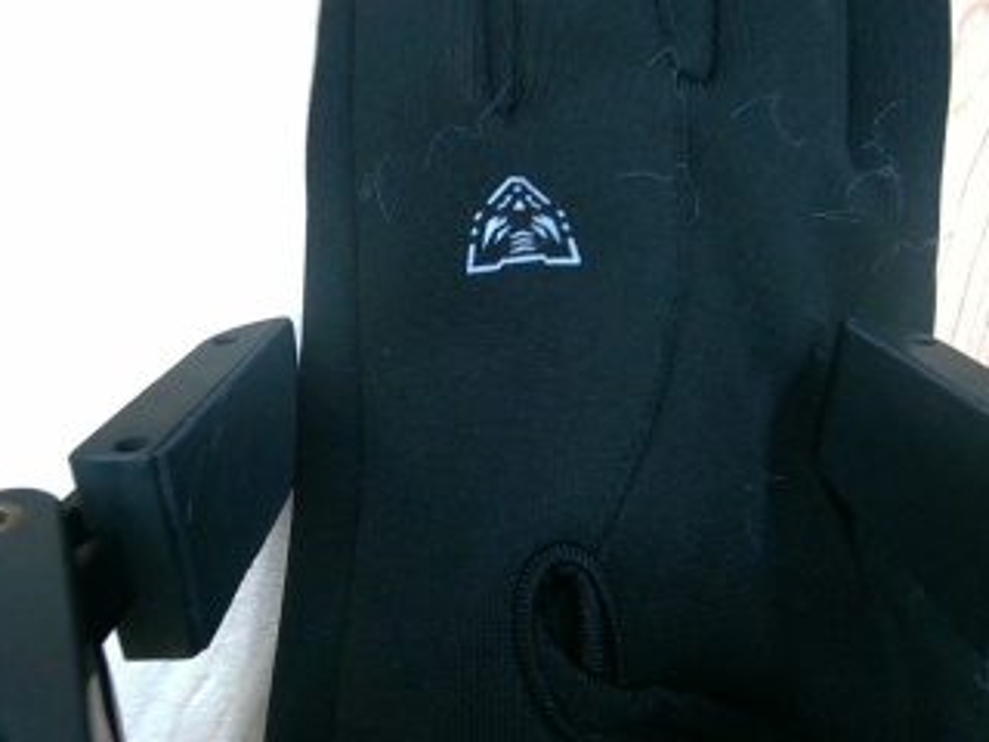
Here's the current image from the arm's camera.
[INFO] estimated width of the small silver logo at pixel 517,224 (centimetres): 1.5
